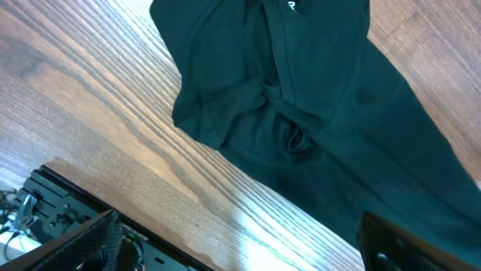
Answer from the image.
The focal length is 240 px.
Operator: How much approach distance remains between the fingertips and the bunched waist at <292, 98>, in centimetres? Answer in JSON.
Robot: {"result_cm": 18.7}
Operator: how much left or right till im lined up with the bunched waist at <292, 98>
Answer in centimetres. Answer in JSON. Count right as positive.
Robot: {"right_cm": 5.7}
